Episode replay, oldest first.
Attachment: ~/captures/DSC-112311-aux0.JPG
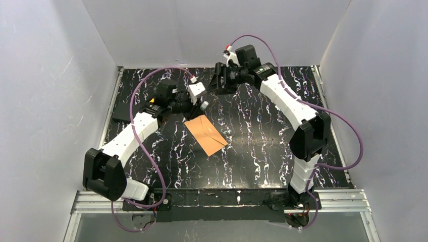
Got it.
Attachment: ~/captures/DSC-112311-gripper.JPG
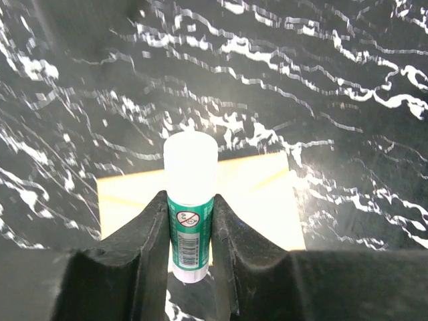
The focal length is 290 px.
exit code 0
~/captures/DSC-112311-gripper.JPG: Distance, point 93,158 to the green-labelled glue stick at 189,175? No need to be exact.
about 0.26 m
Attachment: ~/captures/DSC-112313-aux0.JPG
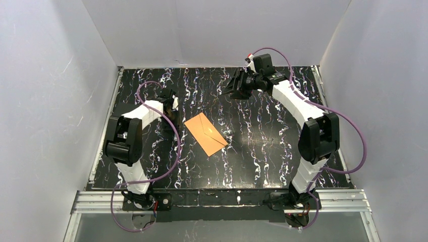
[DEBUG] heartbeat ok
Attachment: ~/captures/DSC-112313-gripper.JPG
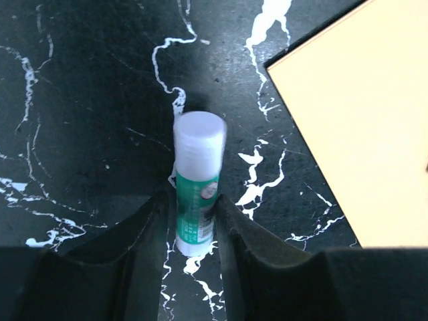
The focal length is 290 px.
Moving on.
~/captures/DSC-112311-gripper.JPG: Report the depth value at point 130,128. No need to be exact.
about 0.34 m
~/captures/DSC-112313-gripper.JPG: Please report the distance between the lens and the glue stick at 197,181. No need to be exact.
about 0.12 m
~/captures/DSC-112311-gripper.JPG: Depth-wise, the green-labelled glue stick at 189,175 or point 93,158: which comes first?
the green-labelled glue stick at 189,175
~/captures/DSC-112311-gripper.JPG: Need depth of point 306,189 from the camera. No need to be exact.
about 0.34 m
